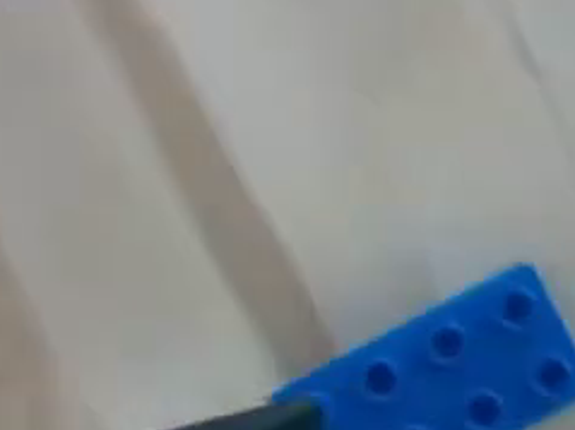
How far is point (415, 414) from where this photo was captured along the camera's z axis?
0.522 feet

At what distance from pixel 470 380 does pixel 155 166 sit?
0.309 feet

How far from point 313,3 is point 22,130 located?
78 millimetres

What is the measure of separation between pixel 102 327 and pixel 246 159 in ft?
0.177

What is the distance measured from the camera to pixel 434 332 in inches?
6.30

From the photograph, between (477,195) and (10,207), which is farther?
(10,207)

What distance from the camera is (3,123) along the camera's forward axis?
0.210 metres

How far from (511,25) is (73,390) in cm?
13.9

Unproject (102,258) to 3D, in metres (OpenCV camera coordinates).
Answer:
(-0.044, 0.011, 0.201)

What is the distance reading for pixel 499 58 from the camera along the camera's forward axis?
0.190 m

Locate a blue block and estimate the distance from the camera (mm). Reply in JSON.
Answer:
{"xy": [451, 380], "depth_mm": 159}

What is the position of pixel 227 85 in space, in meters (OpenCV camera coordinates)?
(-0.014, -0.031, 0.202)

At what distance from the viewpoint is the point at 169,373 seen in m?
0.194

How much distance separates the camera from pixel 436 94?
19.2 centimetres

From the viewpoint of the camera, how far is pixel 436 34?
19.4cm

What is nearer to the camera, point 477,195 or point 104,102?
point 477,195

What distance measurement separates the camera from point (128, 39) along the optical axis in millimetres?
208
